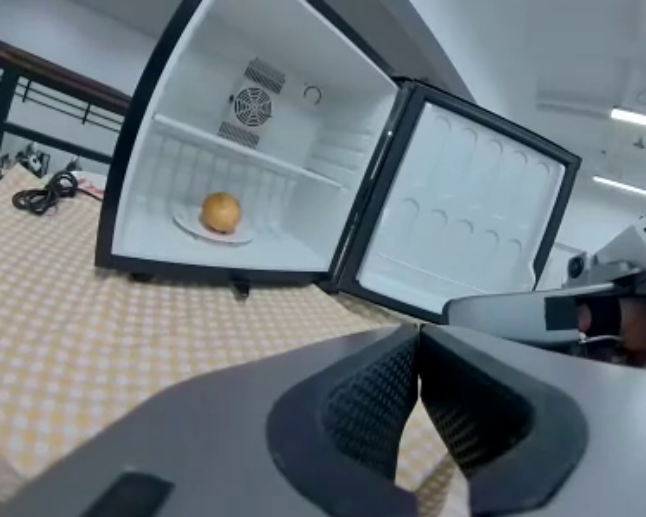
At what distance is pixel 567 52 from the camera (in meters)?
1.496

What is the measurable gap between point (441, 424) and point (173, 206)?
0.589 metres

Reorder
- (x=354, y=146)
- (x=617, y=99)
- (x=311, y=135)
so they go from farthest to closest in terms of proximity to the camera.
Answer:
(x=617, y=99)
(x=311, y=135)
(x=354, y=146)

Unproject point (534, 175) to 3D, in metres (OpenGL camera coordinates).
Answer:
(0.421, 0.154, -0.391)

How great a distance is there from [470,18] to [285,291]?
8.195 ft

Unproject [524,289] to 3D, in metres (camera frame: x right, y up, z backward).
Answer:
(0.398, -0.086, -0.437)

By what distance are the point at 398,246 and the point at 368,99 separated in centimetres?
33.0

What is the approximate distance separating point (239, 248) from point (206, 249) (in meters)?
0.069

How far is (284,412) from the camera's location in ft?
0.209

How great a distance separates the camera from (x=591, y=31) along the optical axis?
1057mm

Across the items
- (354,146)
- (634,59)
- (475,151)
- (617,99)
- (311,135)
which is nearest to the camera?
(475,151)

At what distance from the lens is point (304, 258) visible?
56.9 centimetres

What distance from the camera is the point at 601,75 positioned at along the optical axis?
142.4cm

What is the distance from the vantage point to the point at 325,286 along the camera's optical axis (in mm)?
574

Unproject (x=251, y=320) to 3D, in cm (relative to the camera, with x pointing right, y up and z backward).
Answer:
(-10.7, -9.3, -41.5)

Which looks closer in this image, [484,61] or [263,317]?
[263,317]

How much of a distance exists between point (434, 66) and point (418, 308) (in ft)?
7.034

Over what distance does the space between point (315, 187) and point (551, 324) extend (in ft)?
1.869

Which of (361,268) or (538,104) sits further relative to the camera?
(538,104)

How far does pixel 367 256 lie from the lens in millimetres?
512

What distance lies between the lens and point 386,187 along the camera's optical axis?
1.558ft

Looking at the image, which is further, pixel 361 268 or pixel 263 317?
pixel 361 268

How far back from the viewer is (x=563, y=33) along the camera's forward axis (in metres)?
1.306
